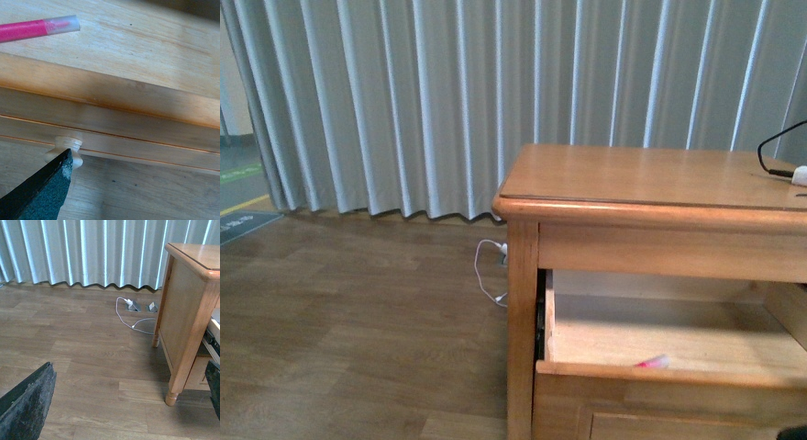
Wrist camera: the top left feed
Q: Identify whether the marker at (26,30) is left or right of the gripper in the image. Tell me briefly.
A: Easy: left.
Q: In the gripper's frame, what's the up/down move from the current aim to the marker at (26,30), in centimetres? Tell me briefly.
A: Offset is 5.0 cm up.
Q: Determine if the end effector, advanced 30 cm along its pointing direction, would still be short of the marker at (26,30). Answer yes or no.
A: no
